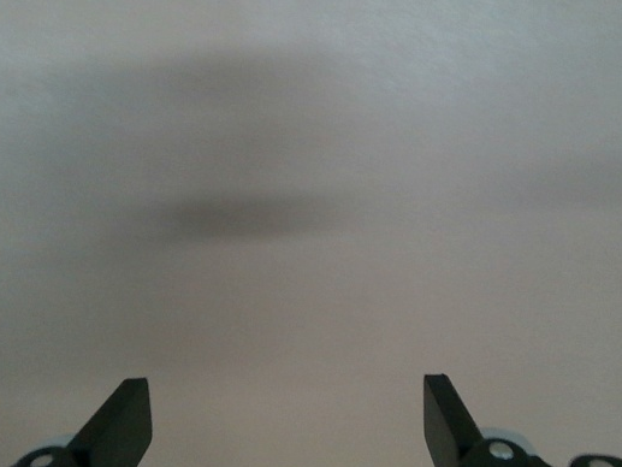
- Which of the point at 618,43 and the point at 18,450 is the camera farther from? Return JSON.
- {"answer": "point at 18,450"}
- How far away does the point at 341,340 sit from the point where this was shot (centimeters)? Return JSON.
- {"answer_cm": 42.7}
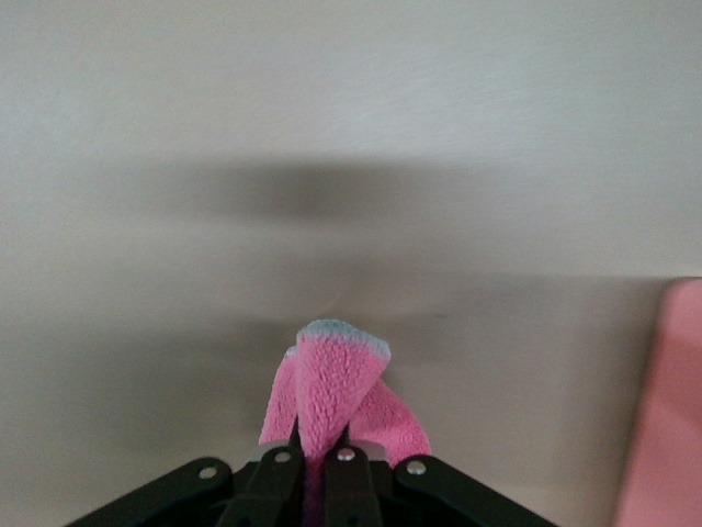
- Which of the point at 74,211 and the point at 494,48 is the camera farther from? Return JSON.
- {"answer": "point at 74,211"}
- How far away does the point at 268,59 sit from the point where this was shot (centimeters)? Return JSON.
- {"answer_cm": 22.2}
